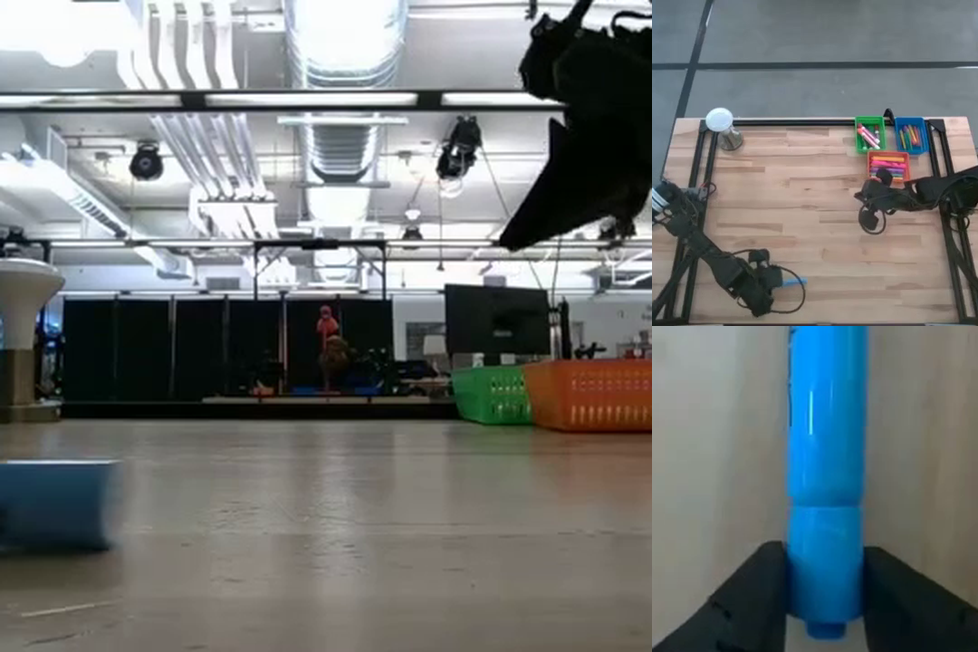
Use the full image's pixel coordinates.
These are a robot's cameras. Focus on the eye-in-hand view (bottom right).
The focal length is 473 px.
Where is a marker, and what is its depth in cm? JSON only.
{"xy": [828, 390], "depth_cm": 9.3}
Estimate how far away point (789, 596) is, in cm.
9.5
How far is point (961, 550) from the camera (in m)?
0.112
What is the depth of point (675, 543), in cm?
10.8
